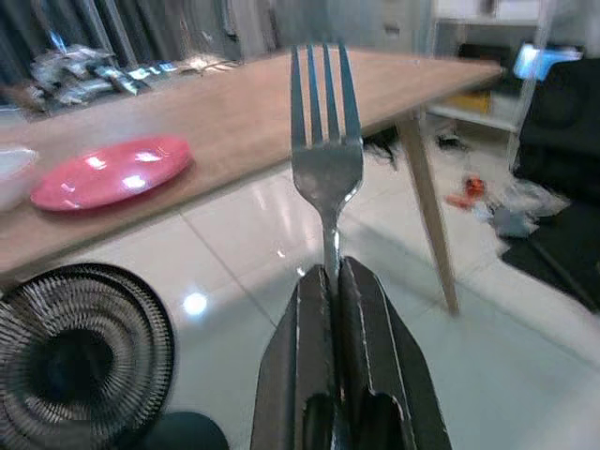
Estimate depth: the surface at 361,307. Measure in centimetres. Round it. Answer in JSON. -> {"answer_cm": 8}
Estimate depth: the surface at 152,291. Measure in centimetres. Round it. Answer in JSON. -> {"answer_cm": 62}
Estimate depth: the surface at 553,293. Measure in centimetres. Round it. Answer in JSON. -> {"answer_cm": 104}
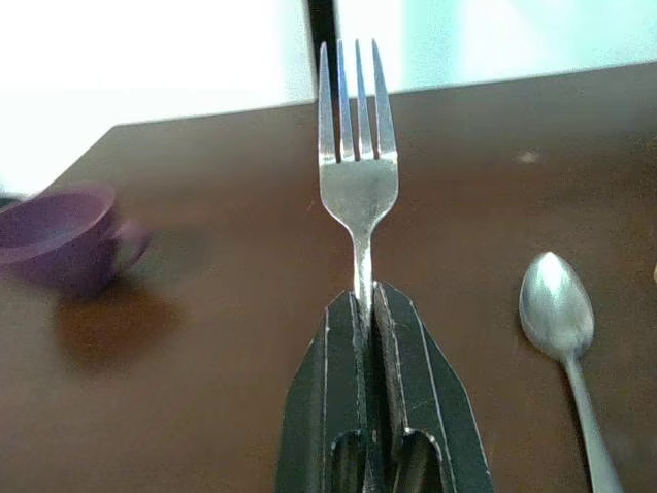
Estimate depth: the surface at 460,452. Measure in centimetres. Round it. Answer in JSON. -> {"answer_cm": 6}
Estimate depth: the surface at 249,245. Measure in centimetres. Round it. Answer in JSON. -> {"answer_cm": 36}
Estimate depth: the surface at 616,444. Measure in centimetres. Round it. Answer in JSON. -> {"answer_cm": 20}
